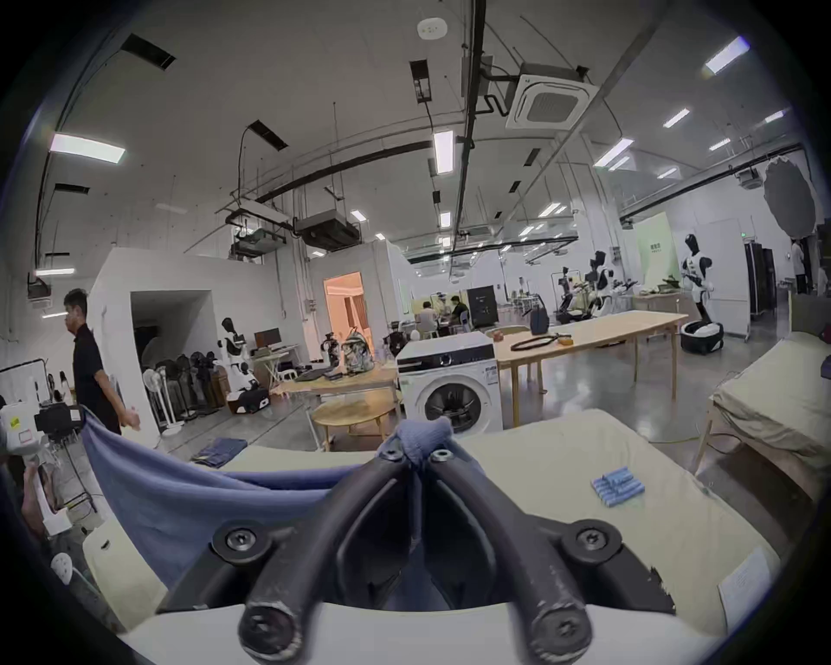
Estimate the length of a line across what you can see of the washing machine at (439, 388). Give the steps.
Physical size ≈ 58.8 cm
Opposite edges: (402, 394), (498, 379)
Size in pixels = √((498 - 402)² + (394 - 379)²) = 97 px
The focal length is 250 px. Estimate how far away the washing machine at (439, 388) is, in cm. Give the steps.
Distance = focal length × physical size / size in pixels = 250 × 58.8 / 97 = 151.5 cm
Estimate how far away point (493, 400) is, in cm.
142.5
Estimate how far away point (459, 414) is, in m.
1.51
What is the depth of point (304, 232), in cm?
501.0
